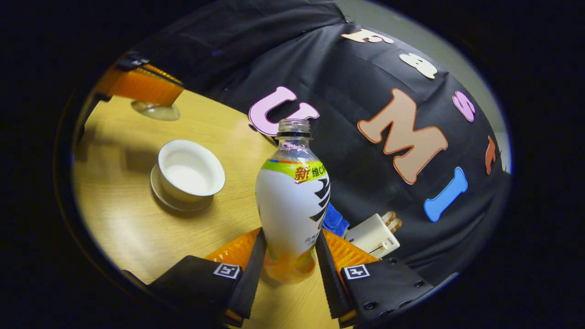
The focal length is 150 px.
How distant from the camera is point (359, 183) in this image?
53.7cm

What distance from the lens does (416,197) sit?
1.367 feet

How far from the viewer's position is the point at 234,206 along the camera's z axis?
0.230 m

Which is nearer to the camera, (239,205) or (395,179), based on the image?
(239,205)

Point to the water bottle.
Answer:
[292, 201]

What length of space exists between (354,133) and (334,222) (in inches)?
15.39

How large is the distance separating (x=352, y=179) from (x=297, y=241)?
51.7 centimetres

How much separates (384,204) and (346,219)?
0.174 m

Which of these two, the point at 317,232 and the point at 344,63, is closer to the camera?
the point at 317,232

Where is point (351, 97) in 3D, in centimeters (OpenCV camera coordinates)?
(25.3, -35.1, 53.8)

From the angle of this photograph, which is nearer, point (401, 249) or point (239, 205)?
point (239, 205)

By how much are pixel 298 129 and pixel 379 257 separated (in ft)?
1.444

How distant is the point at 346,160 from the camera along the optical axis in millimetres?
560

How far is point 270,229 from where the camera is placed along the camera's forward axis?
9.4cm

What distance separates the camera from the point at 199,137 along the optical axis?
311 millimetres

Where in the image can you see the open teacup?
(191, 170)

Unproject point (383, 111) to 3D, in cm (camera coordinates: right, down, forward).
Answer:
(36.7, -26.1, 47.4)

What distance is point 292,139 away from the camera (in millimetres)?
96

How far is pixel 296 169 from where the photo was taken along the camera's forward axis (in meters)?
0.086
